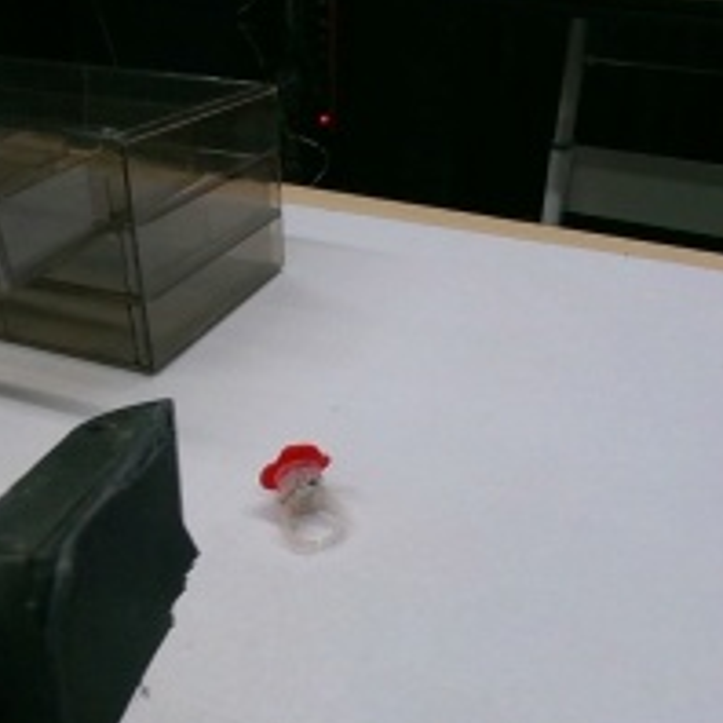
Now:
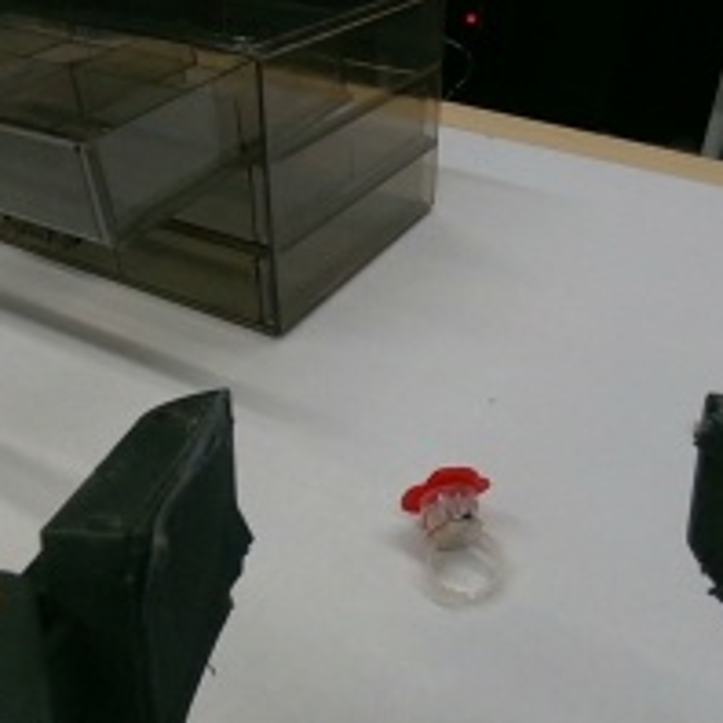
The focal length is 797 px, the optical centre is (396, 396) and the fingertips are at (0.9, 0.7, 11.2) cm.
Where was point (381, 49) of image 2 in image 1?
[228, 139]
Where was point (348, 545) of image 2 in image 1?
[220, 520]
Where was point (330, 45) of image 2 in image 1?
[182, 134]
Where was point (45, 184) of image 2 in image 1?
out of view
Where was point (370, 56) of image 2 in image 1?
[219, 144]
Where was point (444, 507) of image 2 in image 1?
[294, 478]
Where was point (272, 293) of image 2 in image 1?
[145, 336]
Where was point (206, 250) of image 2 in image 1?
[83, 308]
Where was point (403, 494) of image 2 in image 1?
[261, 474]
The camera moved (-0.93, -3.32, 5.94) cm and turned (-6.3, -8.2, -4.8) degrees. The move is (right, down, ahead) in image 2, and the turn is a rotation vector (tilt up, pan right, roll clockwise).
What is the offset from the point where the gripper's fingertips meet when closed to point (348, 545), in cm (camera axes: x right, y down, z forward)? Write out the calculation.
In image 1: (220, 520)
Lens distortion: small
Corrected for the turn = (220, 520) rotated by (6.3, 8.2, 4.8) degrees = (332, 420)
Disparity in y = 420 - 545 = -125 px
Pixels from centre = 420 - 396 = 24 px
Depth = (focal length · move down - pixels from centre · move ahead) / disparity = (797 · (-3.32) - 24 · 5.94) / (-125) = (-2646.04 - 142.56) / (-125) = -2788.6 / (-125) = 22.3 cm
Right of the camera = (x - centre x) · depth / focal length = (348 - 396) · 22.3 / 797 = -1.3 cm
Down from the camera = (y - centre y) · depth / focal length = (545 - 396) · 22.3 / 797 = 4.2 cm
From the fingertips = (right, down, depth) - fingertips = (-1.3, 4.2, 22.3) - (0.9, 0.7, 11.2) = (-2.2, 3.5, 11.1) cm
Would the fingertips close on that exact spot? no
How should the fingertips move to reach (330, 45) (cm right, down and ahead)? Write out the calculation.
In image 1: (182, 134)
Lens distortion: small
Corrected for the turn = (182, 134) rotated by (6.3, 8.2, 4.8) degrees = (320, 28)
Disparity in y = 28 - 45 = -17 px
Pixels from centre = 28 - 396 = -368 px
Depth = (focal length · move down - pixels from centre · move ahead) / disparity = (797 · (-3.32) - (-368) · 5.94) / (-17) = (-2646.04 - (-2185.92)) / (-17) = -460.12 / (-17) = 27.1 cm
Right of the camera = (x - centre x) · depth / focal length = (330 - 396) · 27.1 / 797 = -2.2 cm
Down from the camera = (y - centre y) · depth / focal length = (45 - 396) · 27.1 / 797 = -11.9 cm
From the fingertips = (right, down, depth) - fingertips = (-2.2, -11.9, 27.1) - (0.9, 0.7, 11.2) = (-3.1, -12.6, 15.9) cm
Would the fingertips close on that exact spot? no
